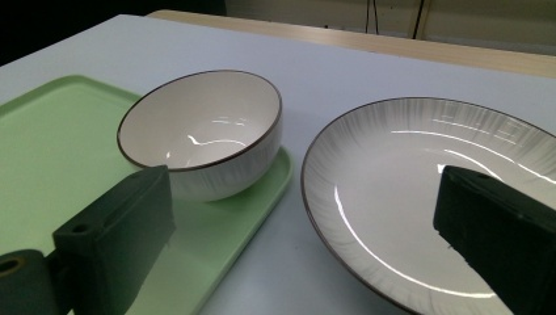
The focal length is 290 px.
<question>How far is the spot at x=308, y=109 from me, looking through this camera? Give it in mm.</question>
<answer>Estimated at 297 millimeters.</answer>
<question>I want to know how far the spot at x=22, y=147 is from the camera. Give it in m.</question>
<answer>Around 0.30 meters.</answer>
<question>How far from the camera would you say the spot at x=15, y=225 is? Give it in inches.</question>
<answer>I'd estimate 9 inches.</answer>
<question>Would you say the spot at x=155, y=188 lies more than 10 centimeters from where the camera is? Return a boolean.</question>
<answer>false</answer>
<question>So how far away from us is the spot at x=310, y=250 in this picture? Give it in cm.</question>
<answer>I'd estimate 19 centimeters.</answer>
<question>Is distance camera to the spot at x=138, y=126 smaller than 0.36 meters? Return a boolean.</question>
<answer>true</answer>
